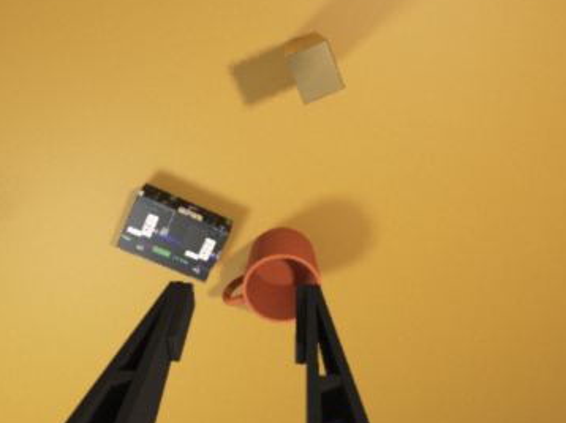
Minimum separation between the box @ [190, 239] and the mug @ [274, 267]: 0.023 m
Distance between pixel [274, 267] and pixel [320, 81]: 0.272 m
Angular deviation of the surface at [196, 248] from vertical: 90°
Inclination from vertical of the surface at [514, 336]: 90°
